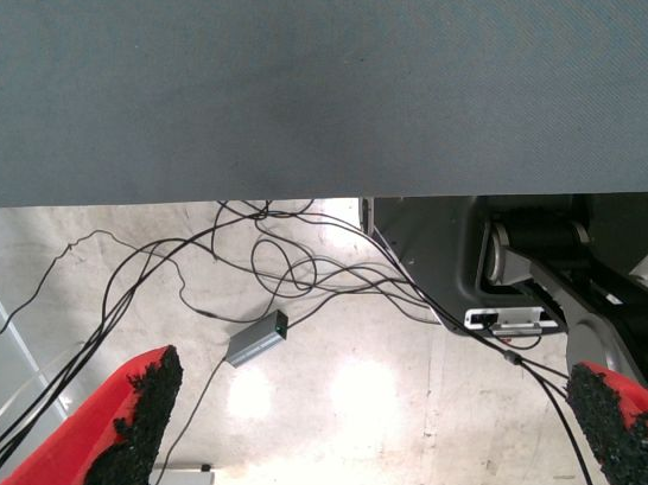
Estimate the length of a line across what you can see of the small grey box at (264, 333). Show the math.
True size ≈ 22.1 cm
Endpoints: (225, 357), (288, 320)
Size in pixels = sqrt((288 - 225)^2 + (357 - 320)^2) = 73 px
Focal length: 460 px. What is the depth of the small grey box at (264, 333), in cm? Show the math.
Depth = focal length * true size / size in pixels = 460 * 22.1 / 73 = 139.3 cm
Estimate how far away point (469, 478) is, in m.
1.997
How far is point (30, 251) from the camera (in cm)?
131.5
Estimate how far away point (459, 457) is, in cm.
190.6
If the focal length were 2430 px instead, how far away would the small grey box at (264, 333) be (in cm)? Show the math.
Depth = focal length * true size / size in pixels = 2430 * 22.1 / 73 = 735.7 cm
